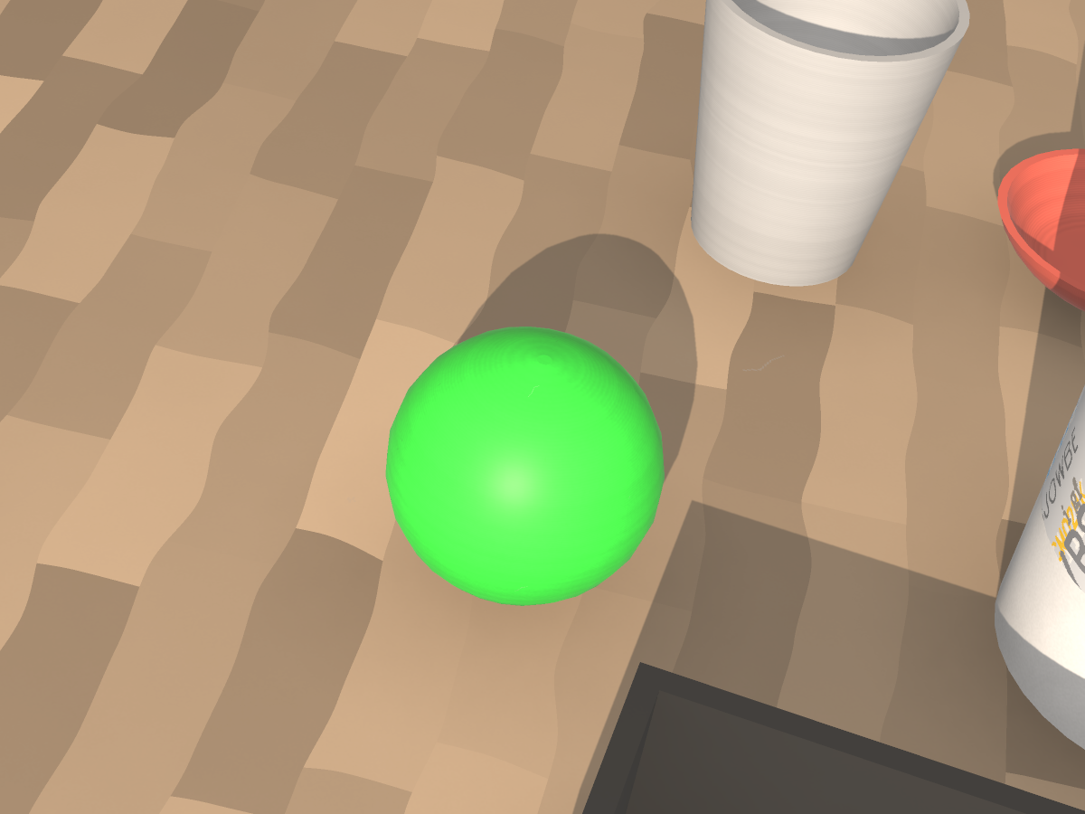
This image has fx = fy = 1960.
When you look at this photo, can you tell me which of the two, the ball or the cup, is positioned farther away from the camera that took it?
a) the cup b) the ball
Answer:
a
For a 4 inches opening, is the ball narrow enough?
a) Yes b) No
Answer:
a
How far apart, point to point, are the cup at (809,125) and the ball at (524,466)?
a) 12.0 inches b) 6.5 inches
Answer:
b
